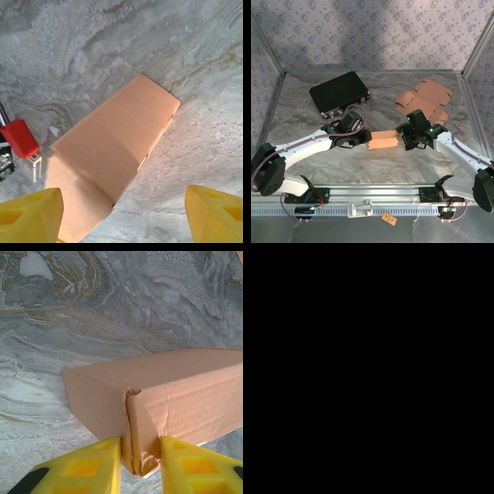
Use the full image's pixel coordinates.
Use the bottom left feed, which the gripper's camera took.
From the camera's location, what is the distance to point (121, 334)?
0.619ft

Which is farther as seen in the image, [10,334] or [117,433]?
[10,334]

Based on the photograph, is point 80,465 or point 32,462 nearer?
point 80,465

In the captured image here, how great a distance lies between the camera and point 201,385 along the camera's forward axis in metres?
0.099

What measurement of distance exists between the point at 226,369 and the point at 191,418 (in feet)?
0.117

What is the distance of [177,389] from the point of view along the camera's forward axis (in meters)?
0.091

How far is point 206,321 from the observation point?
0.805 ft

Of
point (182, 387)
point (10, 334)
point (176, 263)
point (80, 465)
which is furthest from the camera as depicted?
point (176, 263)

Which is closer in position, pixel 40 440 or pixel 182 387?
pixel 182 387

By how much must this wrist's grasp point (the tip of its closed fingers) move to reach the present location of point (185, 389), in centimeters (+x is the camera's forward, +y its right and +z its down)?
(0.1, 2.2, -2.7)

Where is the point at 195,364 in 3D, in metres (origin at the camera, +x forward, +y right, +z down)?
(0.127, 0.048, -0.005)

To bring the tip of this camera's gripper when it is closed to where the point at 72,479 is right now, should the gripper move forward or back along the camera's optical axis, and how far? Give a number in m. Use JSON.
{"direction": "back", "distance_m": 0.034}

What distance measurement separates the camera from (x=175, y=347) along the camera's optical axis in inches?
8.87

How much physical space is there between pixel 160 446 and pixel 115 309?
135mm

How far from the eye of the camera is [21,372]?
152mm

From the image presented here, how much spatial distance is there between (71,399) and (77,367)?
2.8 cm

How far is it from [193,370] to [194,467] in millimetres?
56

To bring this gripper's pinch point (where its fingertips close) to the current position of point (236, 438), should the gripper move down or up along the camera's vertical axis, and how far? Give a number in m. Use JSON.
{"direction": "down", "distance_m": 0.076}

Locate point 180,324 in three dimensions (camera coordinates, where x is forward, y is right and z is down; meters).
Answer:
(0.224, 0.067, -0.056)

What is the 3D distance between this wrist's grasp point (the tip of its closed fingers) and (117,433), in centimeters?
1.3

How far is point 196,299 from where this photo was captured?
0.232 metres

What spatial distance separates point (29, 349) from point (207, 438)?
136mm

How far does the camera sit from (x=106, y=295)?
0.177 meters

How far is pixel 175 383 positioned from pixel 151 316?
130 mm

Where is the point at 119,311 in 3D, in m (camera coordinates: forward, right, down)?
(0.185, -0.001, -0.057)

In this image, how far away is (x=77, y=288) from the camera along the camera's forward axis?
0.164 meters

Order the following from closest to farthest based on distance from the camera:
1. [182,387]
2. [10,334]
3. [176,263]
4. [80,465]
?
1. [80,465]
2. [182,387]
3. [10,334]
4. [176,263]
